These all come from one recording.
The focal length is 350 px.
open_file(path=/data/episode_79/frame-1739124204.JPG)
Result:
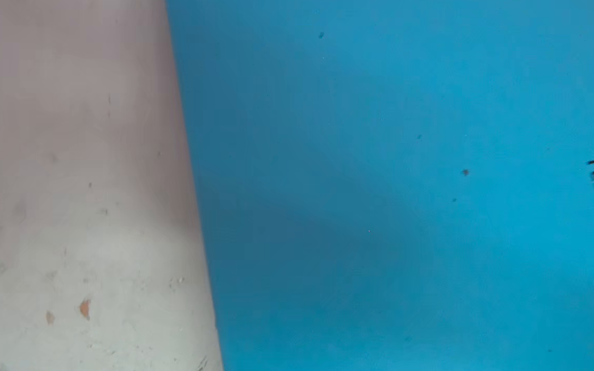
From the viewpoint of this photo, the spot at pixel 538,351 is 129 millimetres away.
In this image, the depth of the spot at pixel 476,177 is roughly 149 millimetres.
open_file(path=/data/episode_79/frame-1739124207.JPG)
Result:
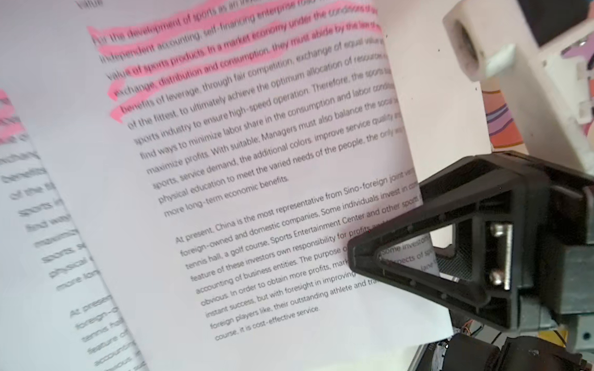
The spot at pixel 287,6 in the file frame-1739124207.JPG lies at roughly 164 millimetres from the camera.
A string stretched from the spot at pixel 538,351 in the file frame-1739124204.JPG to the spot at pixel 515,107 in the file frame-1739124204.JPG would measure 105 millimetres.
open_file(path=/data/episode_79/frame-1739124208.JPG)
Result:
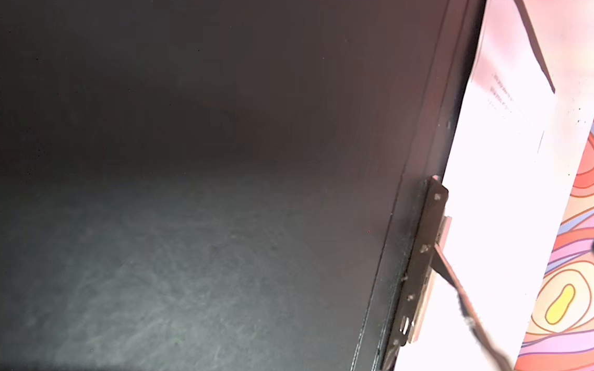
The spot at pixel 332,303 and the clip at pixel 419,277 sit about 67 millimetres from each other.
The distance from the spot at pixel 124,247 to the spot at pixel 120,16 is 40 millimetres.
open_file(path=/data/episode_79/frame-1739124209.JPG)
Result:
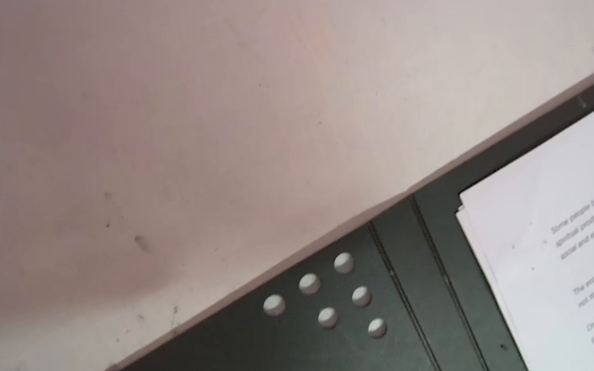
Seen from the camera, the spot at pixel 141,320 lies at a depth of 132 millimetres.
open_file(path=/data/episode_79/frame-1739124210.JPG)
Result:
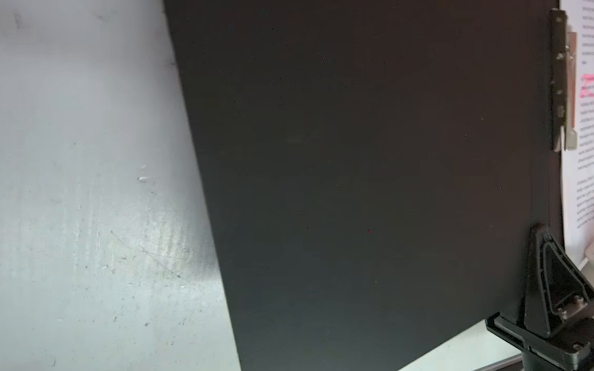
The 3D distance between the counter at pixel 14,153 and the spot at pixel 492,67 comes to 255 millimetres.
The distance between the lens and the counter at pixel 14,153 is 169 millimetres.
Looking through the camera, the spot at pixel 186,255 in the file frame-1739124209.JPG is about 133 millimetres away.
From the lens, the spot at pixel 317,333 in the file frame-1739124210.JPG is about 200 millimetres away.
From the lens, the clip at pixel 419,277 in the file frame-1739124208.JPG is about 175 millimetres away.
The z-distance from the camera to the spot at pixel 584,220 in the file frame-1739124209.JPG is 142 millimetres.
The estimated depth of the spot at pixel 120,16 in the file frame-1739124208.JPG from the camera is 69 millimetres.
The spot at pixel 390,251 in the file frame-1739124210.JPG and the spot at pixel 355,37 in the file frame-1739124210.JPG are 111 millimetres apart.
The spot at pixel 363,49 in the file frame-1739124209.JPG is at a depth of 133 millimetres.
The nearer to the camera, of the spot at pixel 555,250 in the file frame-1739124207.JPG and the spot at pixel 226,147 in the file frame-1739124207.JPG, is the spot at pixel 555,250 in the file frame-1739124207.JPG.
